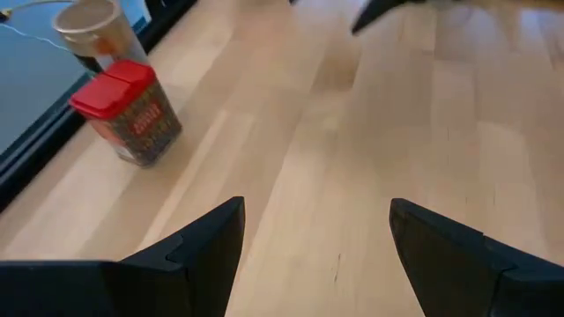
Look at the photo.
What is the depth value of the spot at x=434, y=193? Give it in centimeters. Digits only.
26.6

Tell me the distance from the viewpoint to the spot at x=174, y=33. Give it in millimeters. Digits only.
429

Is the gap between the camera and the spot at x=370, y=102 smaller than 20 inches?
Yep.

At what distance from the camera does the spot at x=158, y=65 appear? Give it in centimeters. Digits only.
38.7

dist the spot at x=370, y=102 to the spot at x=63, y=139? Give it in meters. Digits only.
0.350

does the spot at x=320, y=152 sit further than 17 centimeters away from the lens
Yep.

